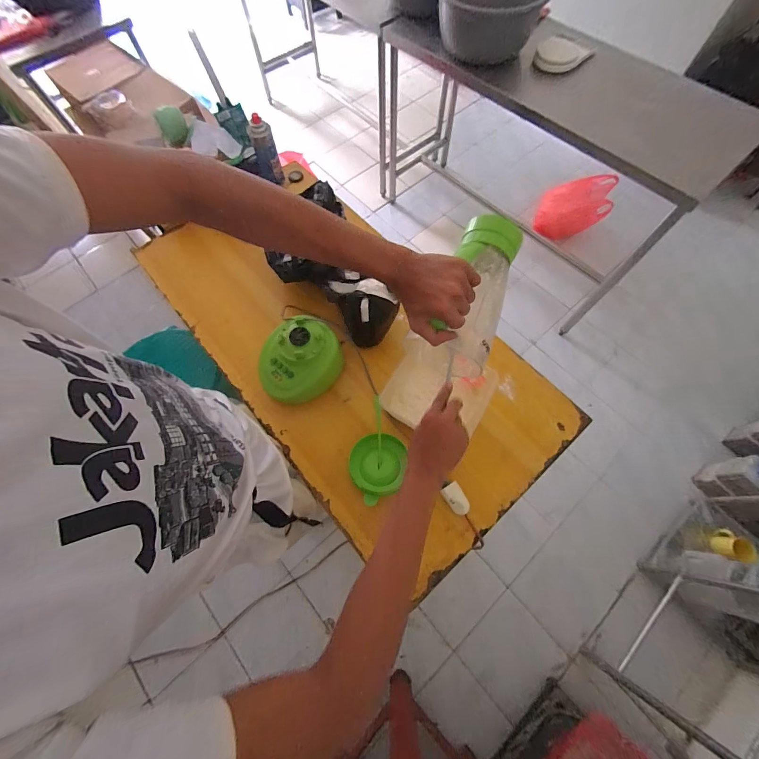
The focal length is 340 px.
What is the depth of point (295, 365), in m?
0.695
